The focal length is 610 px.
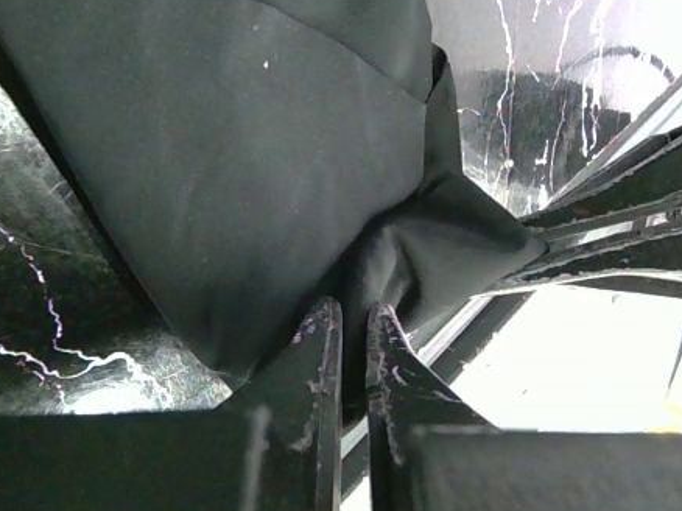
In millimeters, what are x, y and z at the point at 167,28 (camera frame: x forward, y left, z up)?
(102, 29, 38)

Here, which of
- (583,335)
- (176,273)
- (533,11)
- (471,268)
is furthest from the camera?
(583,335)

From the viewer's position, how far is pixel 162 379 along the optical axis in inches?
5.19

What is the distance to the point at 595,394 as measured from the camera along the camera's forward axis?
1.525 feet

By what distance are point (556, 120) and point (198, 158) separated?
0.17m

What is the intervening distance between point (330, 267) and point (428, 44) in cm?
6.3

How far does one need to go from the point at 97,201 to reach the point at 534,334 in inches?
9.77

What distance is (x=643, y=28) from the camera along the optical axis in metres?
0.28

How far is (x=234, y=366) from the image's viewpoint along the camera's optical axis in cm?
13.8

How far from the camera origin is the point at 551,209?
0.494 ft

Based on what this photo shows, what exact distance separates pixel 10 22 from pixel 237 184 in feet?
0.17

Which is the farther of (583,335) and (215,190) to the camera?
(583,335)

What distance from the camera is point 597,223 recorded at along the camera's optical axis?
0.14 metres

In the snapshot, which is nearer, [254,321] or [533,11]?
[254,321]

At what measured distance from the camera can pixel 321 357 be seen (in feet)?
0.34

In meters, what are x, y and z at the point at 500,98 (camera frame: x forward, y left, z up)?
(0.201, -0.054, 0.053)

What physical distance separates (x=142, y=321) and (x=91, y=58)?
52 millimetres

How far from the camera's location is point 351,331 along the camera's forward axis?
13.6 cm

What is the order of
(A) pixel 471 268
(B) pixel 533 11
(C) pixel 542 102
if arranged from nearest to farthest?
(A) pixel 471 268, (B) pixel 533 11, (C) pixel 542 102

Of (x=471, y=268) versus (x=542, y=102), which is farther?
(x=542, y=102)

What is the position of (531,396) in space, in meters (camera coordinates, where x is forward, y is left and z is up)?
(0.336, -0.106, -0.078)

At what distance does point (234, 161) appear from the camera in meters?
0.12

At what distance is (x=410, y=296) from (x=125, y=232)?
2.71 inches
